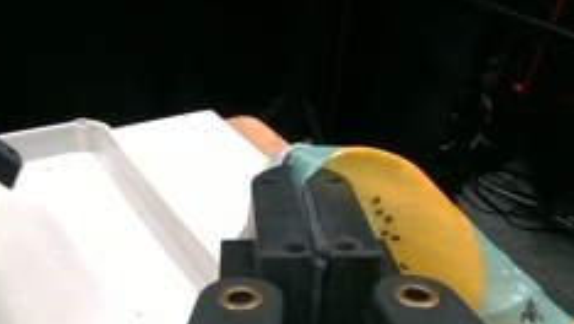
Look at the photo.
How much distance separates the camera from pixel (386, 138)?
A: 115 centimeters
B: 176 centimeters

B

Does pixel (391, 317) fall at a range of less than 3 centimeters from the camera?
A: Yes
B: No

B

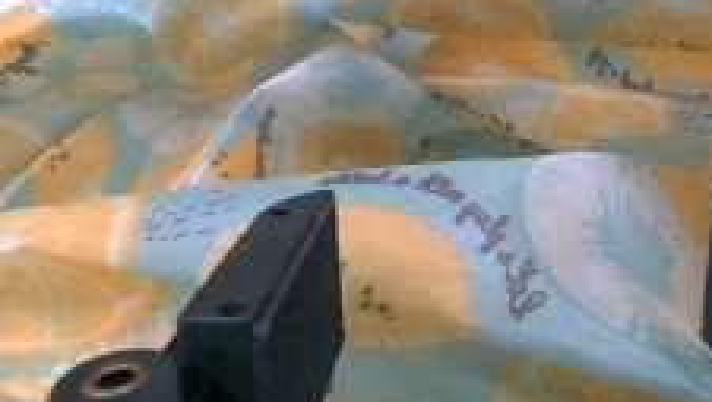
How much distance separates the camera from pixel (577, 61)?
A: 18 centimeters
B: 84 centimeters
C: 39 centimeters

A

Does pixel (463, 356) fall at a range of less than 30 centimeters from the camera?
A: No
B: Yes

B

